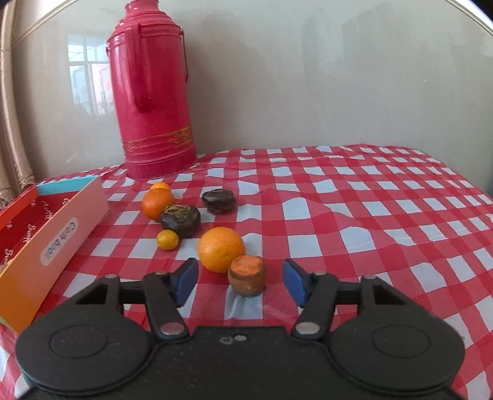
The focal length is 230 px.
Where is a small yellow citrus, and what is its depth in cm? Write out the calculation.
Position in the image: (168, 240)
Opposite edges: (166, 251), (170, 229)
Size in the image = √((170 - 166)² + (251 - 229)²) = 22 px
Physical size ≈ 2.2 cm
Distance from the camera = focal length × physical size / size in the image = 230 × 2.2 / 22 = 23.0 cm
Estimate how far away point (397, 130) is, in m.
0.466
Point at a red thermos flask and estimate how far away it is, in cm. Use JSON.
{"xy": [151, 86], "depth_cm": 31.7}
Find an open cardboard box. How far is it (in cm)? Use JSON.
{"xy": [59, 228], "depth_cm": 19.1}
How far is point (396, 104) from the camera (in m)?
0.432
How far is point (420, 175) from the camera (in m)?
0.328
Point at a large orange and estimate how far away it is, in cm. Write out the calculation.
Position in the image: (221, 249)
Opposite edges: (203, 265), (236, 231)
Size in the image = √((236 - 203)² + (265 - 231)²) = 47 px
Physical size ≈ 3.9 cm
Distance from the camera = focal length × physical size / size in the image = 230 × 3.9 / 47 = 19.1 cm
